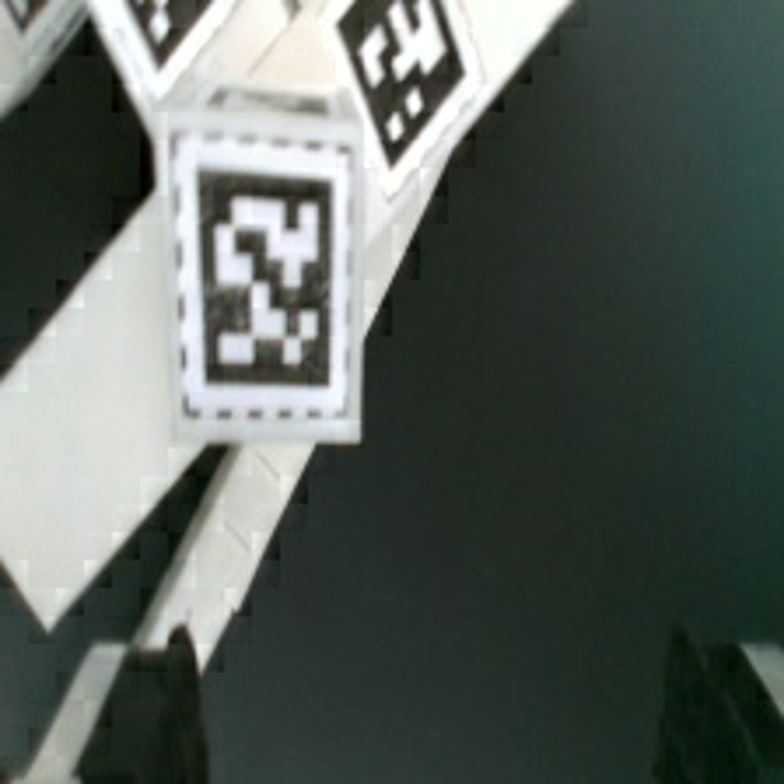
Before I do anything, I need to know how wide the square tag seen at column 267, row 330 is. Measure in centimetres. Tell me briefly.
Approximately 2.8 cm.

What is the depth value of the square tag seen at column 267, row 330? Measure in centimetres. Tell me briefly.
9.0 cm, roughly.

